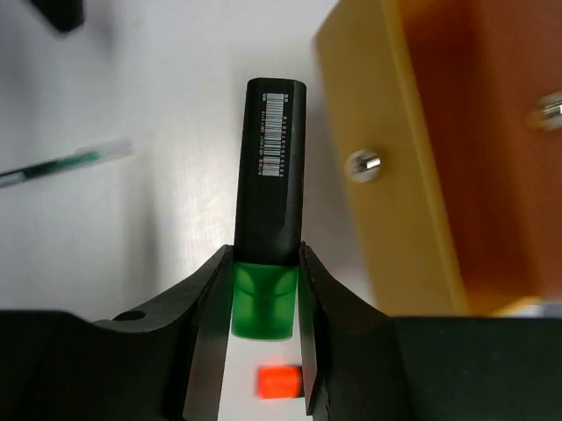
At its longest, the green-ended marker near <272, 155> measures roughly 105 mm.
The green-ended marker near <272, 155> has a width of 26 mm.
